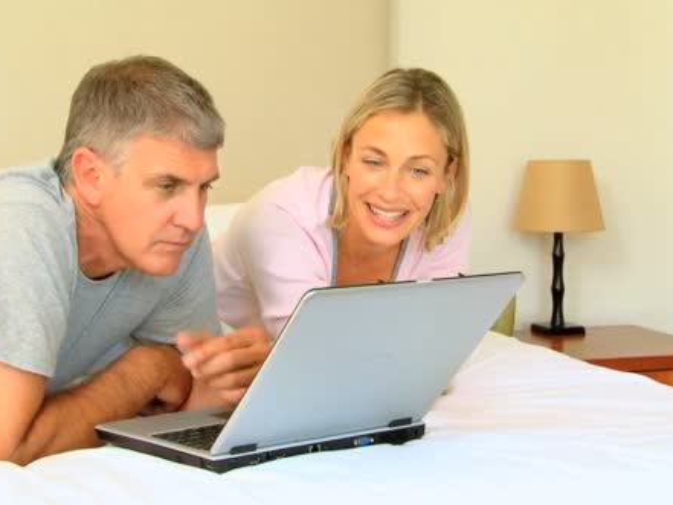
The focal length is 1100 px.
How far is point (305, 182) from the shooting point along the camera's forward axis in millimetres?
1893

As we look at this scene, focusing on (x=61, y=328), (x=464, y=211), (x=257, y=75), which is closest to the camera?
(x=61, y=328)

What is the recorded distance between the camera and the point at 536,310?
3.30 m

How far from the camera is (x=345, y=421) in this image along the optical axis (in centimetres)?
128

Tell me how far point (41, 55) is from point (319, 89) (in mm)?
718

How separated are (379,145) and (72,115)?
0.58m

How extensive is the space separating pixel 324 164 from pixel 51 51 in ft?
2.49

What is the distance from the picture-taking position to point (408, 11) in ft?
9.97

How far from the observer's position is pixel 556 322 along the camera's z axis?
3.17 metres

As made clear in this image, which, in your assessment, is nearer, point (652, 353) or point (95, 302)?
point (95, 302)

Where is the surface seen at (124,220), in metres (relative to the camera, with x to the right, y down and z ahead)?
(-0.26, -0.04, 1.37)

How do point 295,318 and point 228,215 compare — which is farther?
point 228,215

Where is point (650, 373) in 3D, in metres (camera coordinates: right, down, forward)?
(0.81, 0.31, 2.84)

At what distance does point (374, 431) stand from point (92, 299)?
16.9 inches

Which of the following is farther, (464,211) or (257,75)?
(257,75)

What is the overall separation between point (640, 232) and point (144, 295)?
222 cm

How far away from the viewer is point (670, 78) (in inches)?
133

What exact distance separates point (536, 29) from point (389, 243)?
1.58 m

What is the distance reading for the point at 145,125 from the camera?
1349mm

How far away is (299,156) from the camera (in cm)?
288

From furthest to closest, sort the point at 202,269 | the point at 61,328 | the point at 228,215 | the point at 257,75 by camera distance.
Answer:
the point at 257,75 > the point at 228,215 > the point at 202,269 > the point at 61,328

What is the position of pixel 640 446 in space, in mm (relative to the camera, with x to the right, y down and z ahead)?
(355, 226, 1285)

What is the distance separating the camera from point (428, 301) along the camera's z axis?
46.7 inches
